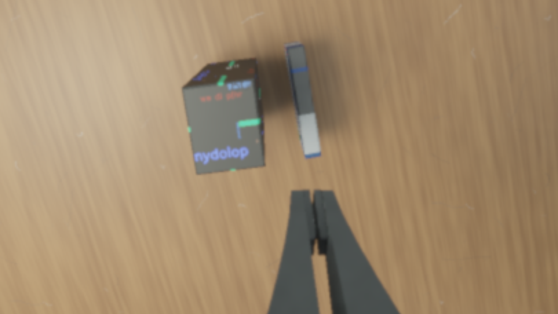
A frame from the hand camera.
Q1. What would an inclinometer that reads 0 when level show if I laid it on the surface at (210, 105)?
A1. About 0 deg

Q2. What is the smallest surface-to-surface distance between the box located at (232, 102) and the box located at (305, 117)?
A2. About 1.7 cm

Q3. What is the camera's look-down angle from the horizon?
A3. About 72 deg

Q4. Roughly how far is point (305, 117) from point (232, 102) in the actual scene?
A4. About 6.3 cm

